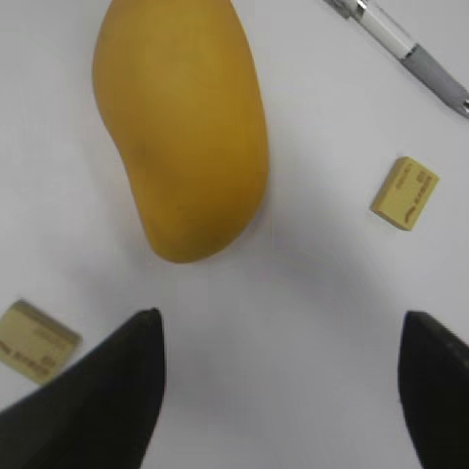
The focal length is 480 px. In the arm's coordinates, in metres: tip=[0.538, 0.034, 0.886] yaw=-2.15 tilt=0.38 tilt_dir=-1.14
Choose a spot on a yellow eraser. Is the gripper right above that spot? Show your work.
Yellow eraser: pixel (410, 183)
Going straight down, the gripper lands at: (228, 278)
Error right in the image ≈ 0.091 m
Error up in the image ≈ 0.046 m
Image right, in the arm's axes = (cos(yaw), sin(yaw)) = (cos(-2.15), sin(-2.15)) = (-0.547, -0.837)
Image up, in the arm's axes = (-sin(yaw), cos(yaw)) = (0.837, -0.547)
Move = error right × image right + error up × image up = 0.091 × (-0.547, -0.837) + 0.046 × (0.837, -0.547) = (-0.011, -0.101) m
New position = tip + move = (0.538, 0.034) + (-0.011, -0.101) = (0.527, -0.067) m
Length of the move = √((-0.011)² + (-0.101)²) = 0.102 m
Lined up (within 0.02 m)? 0.102 ≥ 0.02, so no
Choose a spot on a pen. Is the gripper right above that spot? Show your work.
Pen: pixel (371, 21)
Going straight down, the gripper lands at: (228, 278)
Error right in the image ≈ 0.071 m
Error up in the image ≈ 0.125 m
Image right, in the arm's axes = (cos(yaw), sin(yaw)) = (cos(-2.15), sin(-2.15)) = (-0.547, -0.837)
Image up, in the arm's axes = (-sin(yaw), cos(yaw)) = (0.837, -0.547)
Move = error right × image right + error up × image up = 0.071 × (-0.547, -0.837) + 0.125 × (0.837, -0.547) = (0.066, -0.128) m
New position = tip + move = (0.538, 0.034) + (0.066, -0.128) = (0.604, -0.094) m
Length of the move = √(0.066² + (-0.128)²) = 0.144 m
Lined up (within 0.02 m)? 0.144 ≥ 0.02, so no
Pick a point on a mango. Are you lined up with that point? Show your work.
Mango: pixel (176, 85)
Going straight down, the gripper lands at: (228, 278)
Error right in the image ≈ -0.024 m
Error up in the image ≈ 0.079 m
Image right, in the arm's axes = (cos(yaw), sin(yaw)) = (cos(-2.15), sin(-2.15)) = (-0.547, -0.837)
Image up, in the arm's axes = (-sin(yaw), cos(yaw)) = (0.837, -0.547)
Move = error right × image right + error up × image up = -0.024 × (-0.547, -0.837) + 0.079 × (0.837, -0.547) = (0.079, -0.023) m
New position = tip + move = (0.538, 0.034) + (0.079, -0.023) = (0.617, 0.011) m
Length of the move = √(0.079² + (-0.023)²) = 0.082 m
Lined up (within 0.02 m)? 0.082 ≥ 0.02, so no
